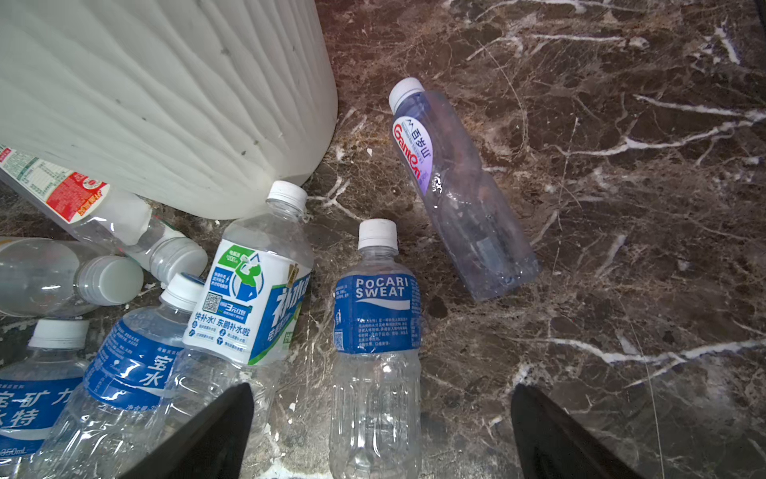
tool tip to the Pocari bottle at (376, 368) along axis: 5.7cm
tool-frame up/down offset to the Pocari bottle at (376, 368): 5.1cm down
